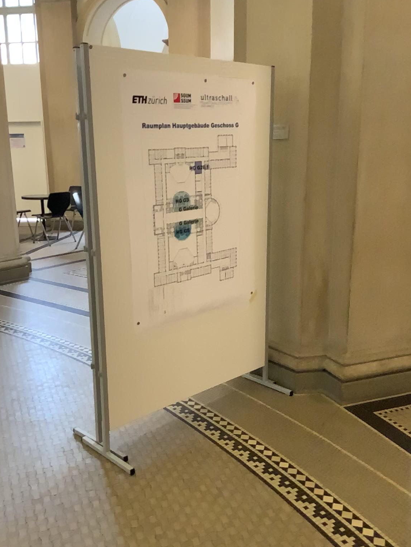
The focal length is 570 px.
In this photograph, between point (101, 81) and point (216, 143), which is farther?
point (216, 143)

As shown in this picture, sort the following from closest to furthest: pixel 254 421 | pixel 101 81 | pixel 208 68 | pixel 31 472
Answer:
1. pixel 101 81
2. pixel 31 472
3. pixel 208 68
4. pixel 254 421

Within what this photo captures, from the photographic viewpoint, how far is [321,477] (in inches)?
104

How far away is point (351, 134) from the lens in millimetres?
3290

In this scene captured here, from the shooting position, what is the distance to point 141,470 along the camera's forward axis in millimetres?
2709

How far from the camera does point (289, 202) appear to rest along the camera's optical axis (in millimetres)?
3473

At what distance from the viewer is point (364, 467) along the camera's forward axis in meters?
2.72

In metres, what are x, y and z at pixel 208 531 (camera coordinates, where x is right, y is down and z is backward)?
(0.01, 1.05, -2.28)

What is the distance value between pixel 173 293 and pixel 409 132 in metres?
1.66

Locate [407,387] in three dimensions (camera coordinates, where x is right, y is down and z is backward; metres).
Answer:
(1.25, 0.70, -3.53)

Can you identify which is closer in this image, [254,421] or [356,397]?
[254,421]

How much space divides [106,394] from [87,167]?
109cm

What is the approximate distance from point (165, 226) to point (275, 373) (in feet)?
4.40

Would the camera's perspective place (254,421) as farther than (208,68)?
Yes

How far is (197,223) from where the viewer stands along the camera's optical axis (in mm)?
3033

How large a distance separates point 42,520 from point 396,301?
2.37m

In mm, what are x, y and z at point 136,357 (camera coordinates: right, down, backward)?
(-351, 426, -2875)

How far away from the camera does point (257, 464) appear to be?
275cm

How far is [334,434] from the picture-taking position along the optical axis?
3.02 metres

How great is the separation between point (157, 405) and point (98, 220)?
1099 mm

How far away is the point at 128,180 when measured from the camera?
2.67 metres

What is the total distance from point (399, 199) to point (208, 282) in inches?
49.0

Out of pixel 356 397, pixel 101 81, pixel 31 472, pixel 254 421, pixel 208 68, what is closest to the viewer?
pixel 101 81
